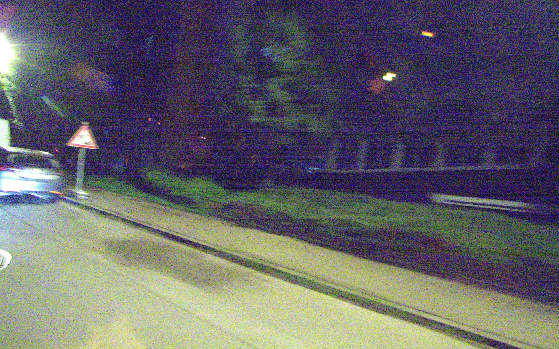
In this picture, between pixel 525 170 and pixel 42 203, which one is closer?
pixel 42 203

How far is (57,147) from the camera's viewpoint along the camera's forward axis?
55.4 ft

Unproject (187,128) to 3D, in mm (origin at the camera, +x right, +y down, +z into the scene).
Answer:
(-5088, -2786, 15574)

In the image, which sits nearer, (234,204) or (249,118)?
(249,118)

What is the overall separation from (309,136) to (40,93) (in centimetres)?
1478

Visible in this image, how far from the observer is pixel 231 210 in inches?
401

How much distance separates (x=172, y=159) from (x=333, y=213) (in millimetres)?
10730

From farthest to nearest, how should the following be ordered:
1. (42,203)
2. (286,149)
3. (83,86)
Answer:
(286,149), (83,86), (42,203)

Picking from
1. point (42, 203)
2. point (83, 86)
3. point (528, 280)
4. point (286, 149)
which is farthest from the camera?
point (286, 149)

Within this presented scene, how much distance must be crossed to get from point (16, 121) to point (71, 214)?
65.7ft

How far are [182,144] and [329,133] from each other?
8.68 metres

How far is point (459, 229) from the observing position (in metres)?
7.80

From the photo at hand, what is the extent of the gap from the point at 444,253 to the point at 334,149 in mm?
15851

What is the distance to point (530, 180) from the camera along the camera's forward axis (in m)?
15.2

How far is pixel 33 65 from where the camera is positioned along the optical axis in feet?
49.9

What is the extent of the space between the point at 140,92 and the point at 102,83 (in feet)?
7.34

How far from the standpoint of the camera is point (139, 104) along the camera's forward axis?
1838 centimetres

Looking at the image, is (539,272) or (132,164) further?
(132,164)

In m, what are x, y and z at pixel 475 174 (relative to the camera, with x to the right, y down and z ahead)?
(11.30, -0.42, 16.70)

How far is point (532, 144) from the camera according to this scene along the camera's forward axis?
15.2 metres

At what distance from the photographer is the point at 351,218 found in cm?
824

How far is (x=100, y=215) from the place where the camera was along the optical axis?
26.3ft

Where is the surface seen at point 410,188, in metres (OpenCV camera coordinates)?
(8.39, 0.37, 18.60)
